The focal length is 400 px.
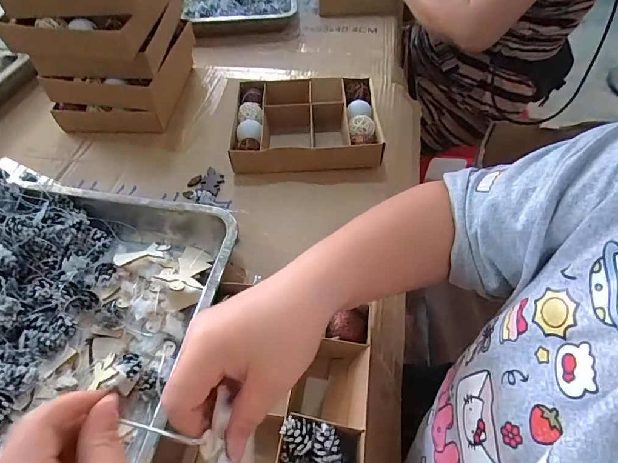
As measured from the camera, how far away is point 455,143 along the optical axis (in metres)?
0.970

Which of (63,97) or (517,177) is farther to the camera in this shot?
(63,97)

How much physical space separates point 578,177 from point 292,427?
26.4 centimetres

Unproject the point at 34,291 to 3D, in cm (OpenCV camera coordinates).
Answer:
(-28.1, 6.1, 40.0)

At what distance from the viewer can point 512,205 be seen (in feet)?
0.916

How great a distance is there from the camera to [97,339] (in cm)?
39.4

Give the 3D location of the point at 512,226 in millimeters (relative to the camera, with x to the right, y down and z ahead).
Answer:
(139, -3, 275)

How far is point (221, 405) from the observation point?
0.755 ft

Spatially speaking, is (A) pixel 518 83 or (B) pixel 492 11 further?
(A) pixel 518 83

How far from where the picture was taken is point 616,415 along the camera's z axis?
176 millimetres

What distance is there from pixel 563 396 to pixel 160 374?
0.313 metres

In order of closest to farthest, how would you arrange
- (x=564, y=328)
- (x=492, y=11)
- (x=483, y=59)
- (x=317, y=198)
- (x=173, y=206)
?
(x=564, y=328), (x=173, y=206), (x=317, y=198), (x=492, y=11), (x=483, y=59)

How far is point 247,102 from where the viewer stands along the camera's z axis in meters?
0.598

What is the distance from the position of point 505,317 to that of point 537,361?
38 mm

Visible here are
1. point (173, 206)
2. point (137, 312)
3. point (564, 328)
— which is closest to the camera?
point (564, 328)

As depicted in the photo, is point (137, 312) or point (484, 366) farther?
point (137, 312)

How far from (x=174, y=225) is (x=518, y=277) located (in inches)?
13.94

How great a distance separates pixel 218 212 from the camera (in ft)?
1.464

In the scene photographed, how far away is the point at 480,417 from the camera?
25.1 cm

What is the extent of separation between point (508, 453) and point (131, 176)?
1.783ft

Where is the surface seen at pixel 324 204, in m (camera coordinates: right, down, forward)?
(0.020, -0.037, 0.538)

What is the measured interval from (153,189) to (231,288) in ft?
0.785

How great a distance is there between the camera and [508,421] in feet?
0.763
